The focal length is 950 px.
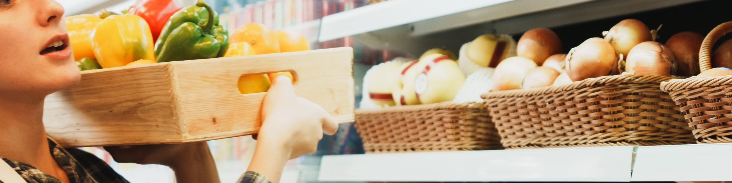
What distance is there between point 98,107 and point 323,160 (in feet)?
3.32

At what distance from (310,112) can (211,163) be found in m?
0.39

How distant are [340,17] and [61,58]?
112 cm

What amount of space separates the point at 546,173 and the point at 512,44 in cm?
53

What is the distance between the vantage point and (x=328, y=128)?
1.44 metres

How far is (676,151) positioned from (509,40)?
760 millimetres

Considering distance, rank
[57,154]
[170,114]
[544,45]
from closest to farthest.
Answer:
[170,114], [57,154], [544,45]

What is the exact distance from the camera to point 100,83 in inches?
53.6

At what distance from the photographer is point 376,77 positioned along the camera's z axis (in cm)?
237

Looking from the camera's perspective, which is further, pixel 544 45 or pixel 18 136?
pixel 544 45

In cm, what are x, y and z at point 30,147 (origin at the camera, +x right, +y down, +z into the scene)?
(-49, 8, 139)

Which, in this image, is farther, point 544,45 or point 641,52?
point 544,45

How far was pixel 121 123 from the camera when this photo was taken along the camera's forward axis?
137 cm

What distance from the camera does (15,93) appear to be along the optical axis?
1.31 m

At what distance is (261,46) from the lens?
150 cm

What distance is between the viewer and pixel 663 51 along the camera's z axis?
1.66 m

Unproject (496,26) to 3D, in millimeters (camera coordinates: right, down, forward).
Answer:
(345, -172, 2497)

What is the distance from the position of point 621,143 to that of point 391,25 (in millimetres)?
700

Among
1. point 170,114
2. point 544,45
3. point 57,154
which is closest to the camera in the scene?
point 170,114

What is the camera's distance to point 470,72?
7.32ft

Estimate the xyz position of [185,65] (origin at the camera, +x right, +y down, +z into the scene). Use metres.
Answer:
(-0.24, -0.03, 1.25)

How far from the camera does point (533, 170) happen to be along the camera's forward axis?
176cm
